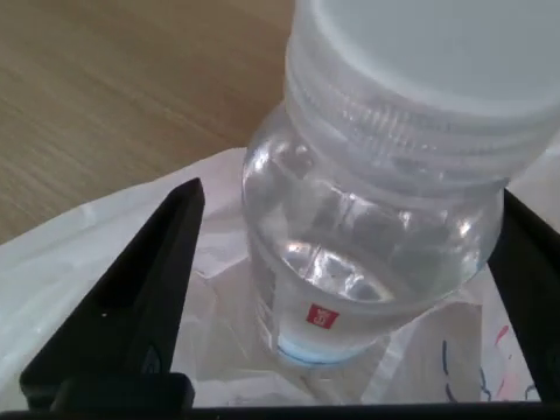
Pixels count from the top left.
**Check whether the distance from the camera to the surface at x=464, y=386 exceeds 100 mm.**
yes

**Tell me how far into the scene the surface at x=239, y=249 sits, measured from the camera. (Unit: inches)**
I'd estimate 8.4 in.

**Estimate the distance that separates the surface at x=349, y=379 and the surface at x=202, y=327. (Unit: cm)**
The distance is about 8.0 cm.

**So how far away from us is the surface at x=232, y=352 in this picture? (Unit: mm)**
It's 194 mm away.

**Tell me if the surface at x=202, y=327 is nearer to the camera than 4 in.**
no

